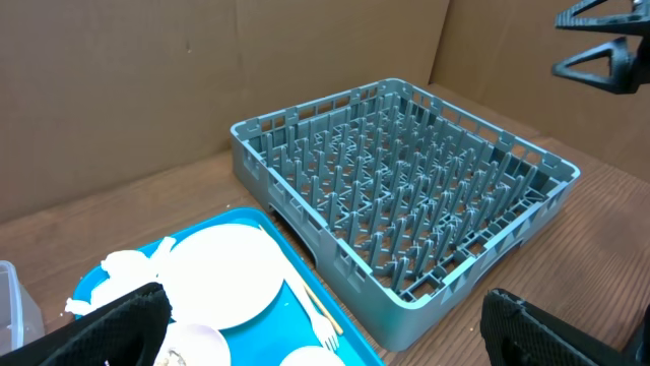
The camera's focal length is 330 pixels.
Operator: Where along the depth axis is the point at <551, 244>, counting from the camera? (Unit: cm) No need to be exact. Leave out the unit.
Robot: 60
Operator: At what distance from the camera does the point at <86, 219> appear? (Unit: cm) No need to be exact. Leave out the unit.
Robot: 58
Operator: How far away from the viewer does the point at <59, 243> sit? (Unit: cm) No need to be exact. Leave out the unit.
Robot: 54
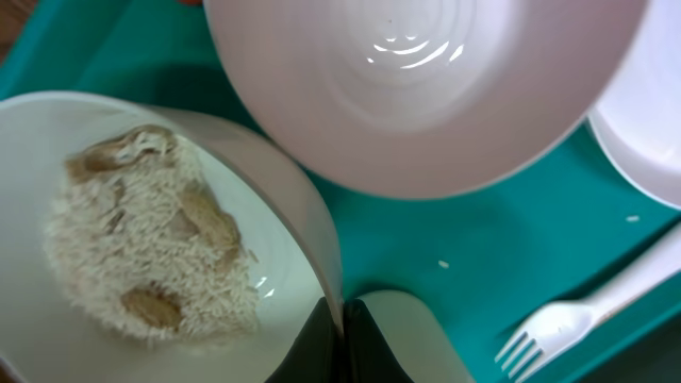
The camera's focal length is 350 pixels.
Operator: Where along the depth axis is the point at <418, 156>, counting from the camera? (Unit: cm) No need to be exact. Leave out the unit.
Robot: 13
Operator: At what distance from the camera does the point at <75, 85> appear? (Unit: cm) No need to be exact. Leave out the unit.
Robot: 14
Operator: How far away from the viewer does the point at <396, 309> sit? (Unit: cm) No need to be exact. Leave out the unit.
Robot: 16
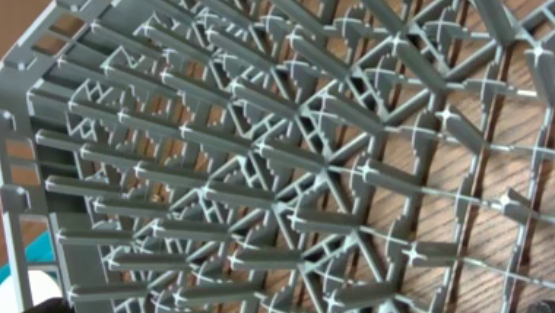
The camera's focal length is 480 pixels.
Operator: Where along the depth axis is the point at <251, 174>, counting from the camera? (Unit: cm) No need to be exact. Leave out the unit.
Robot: 40
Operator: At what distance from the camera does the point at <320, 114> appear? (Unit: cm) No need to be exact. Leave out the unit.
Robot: 35
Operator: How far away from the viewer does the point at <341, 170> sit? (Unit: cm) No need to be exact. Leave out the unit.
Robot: 36
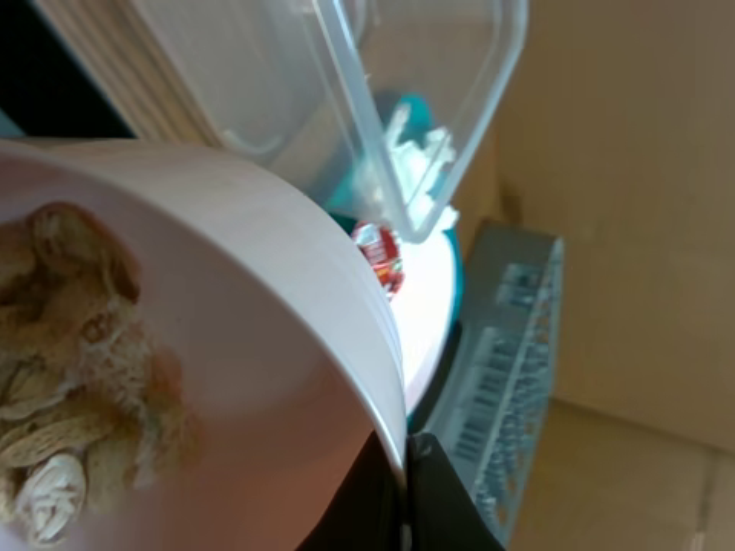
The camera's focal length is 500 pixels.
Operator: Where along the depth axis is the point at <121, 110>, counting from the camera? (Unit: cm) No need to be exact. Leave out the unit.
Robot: 20
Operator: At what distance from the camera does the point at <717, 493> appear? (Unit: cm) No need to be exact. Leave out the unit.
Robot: 102
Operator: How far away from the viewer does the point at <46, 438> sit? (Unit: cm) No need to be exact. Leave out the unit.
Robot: 12
